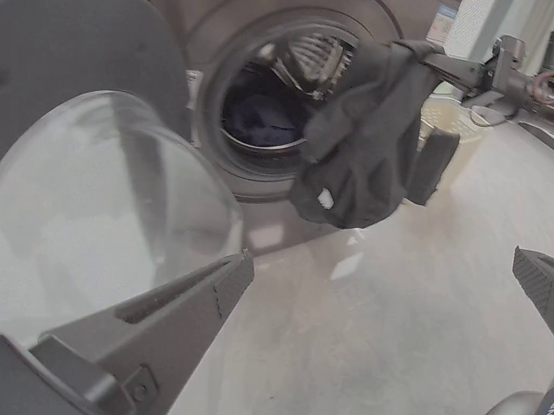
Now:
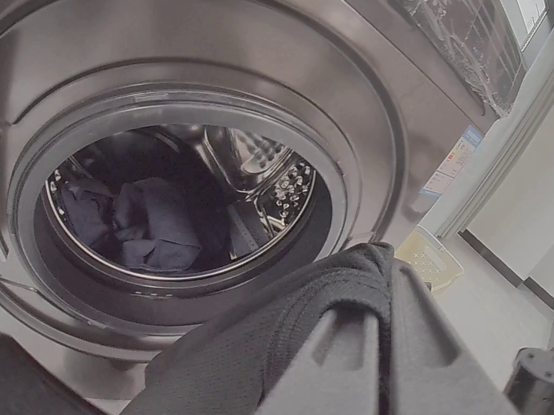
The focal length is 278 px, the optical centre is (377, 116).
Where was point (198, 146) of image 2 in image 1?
[274, 69]
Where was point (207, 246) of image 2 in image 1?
[298, 127]
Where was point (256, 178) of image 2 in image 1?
[317, 81]
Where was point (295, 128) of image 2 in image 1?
[335, 26]
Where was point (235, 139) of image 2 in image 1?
[298, 59]
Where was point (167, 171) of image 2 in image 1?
[258, 90]
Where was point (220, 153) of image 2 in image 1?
[291, 69]
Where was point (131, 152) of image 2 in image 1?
[231, 85]
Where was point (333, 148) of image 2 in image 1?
[358, 34]
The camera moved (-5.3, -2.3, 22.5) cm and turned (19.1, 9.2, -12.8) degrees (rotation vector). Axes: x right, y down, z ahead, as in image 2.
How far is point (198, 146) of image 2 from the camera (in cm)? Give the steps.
Match in image 1: (274, 69)
Lens distortion: too large to triangulate
Depth ≈ 44.3 cm
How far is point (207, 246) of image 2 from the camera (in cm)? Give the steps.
Match in image 1: (298, 127)
Lens distortion: too large to triangulate
Depth ≈ 38.2 cm
